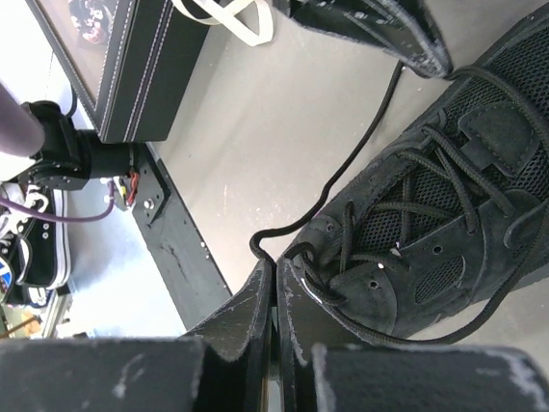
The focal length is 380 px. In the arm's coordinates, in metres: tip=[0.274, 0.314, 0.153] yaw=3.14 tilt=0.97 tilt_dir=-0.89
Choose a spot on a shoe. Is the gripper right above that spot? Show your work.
Shoe: at (479, 197)
Spot straight below the gripper: (323, 251)
Error right in the picture ≈ 0.056 m
Error up in the picture ≈ 0.028 m
Picture right, in the arm's axes = (cos(yaw), sin(yaw)) = (cos(3.14), sin(3.14)) = (-1.000, 0.002)
Picture up, in the arm's axes = (-sin(yaw), cos(yaw)) = (-0.002, -1.000)
Move = error right × picture right + error up × picture up = 0.056 × (-1.000, 0.002) + 0.028 × (-0.002, -1.000) = (-0.056, -0.028) m
New position = tip + move = (0.274, 0.314) + (-0.056, -0.028) = (0.218, 0.286) m
Length of the move = √((-0.056)² + (-0.028)²) = 0.063 m
Lined up (within 0.02 m)? 0.063 ≥ 0.02, so no
